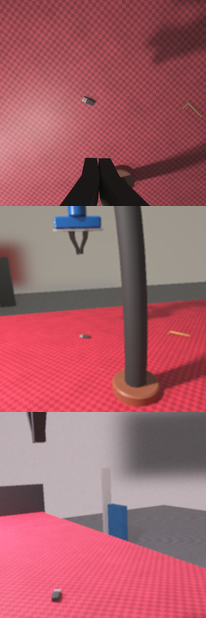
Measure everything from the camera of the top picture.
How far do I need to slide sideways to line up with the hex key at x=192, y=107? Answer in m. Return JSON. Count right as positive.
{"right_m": 0.294}
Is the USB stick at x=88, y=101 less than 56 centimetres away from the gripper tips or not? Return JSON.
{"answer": true}
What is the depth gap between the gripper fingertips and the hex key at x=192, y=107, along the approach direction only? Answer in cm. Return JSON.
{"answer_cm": 25.2}
